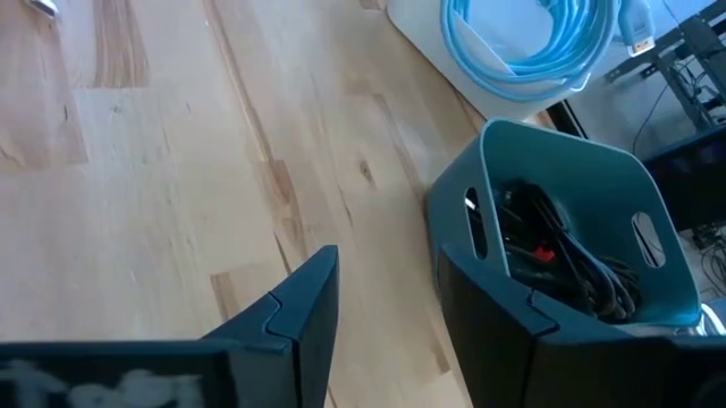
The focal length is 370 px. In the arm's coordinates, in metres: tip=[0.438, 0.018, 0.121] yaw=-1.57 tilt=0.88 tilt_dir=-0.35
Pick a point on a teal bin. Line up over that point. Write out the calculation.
Teal bin: pixel (593, 177)
Spot straight below the gripper: (293, 322)
Error right in the picture ≈ 0.257 m
Error up in the picture ≈ 0.135 m
Picture right, in the arm's axes = (cos(yaw), sin(yaw)) = (cos(-1.57), sin(-1.57)) = (0.001, -1.000)
Picture up, in the arm's axes = (-sin(yaw), cos(yaw)) = (1.000, 0.001)
Move = error right × picture right + error up × picture up = 0.257 × (0.001, -1.000) + 0.135 × (1.000, 0.001) = (0.135, -0.257) m
New position = tip + move = (0.438, 0.018) + (0.135, -0.257) = (0.573, -0.239) m
Distance to move = √(0.135² + (-0.257)²) = 0.290 m
Lined up before moving (within 0.02 m)? 0.290 ≥ 0.02, so no
